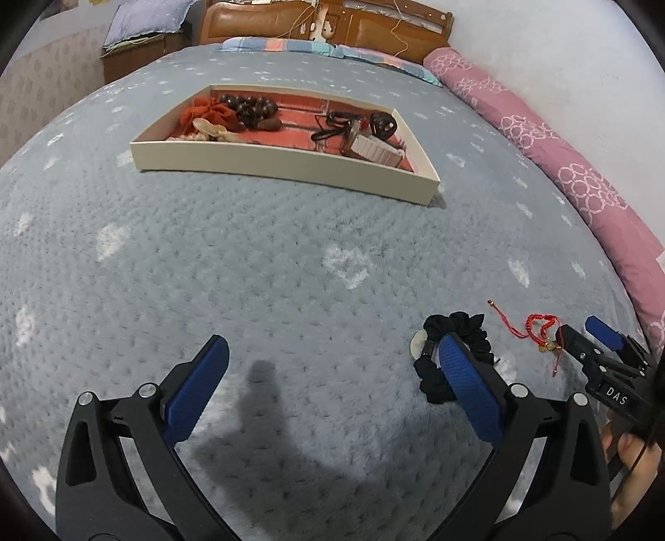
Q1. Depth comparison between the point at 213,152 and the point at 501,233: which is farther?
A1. point at 501,233

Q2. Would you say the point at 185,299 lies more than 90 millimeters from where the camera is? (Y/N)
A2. Y

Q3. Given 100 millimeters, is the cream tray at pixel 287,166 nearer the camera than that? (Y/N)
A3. N

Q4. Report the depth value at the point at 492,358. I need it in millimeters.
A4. 145

